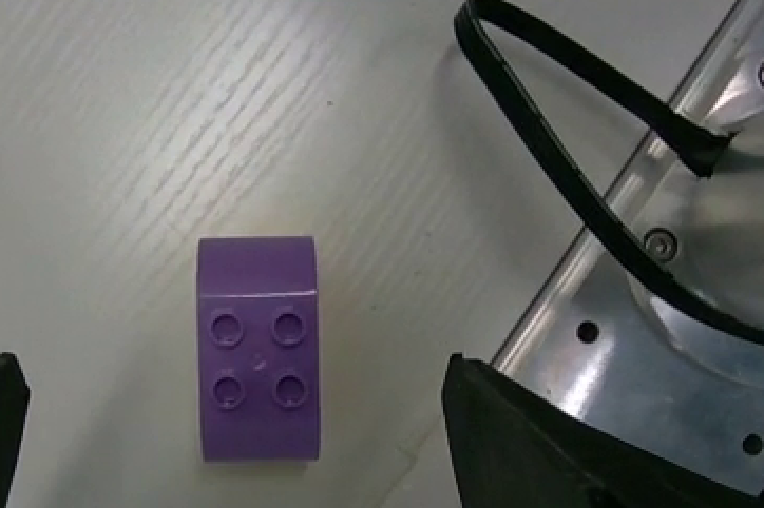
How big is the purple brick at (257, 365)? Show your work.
True size ≈ 5.9 cm
Edges: (255, 240), (260, 459)
Size in the image = √((260 − 255)² + (459 − 240)²) = 219 px
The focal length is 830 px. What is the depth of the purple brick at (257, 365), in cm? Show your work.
Depth = focal length × true size / size in the image = 830 × 5.9 / 219 = 22.4 cm
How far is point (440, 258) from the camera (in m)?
0.250
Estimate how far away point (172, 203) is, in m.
0.249
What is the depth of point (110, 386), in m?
0.250
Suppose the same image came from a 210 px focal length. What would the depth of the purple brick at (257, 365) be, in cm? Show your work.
Depth = focal length × true size / size in the image = 210 × 5.9 / 219 = 5.7 cm
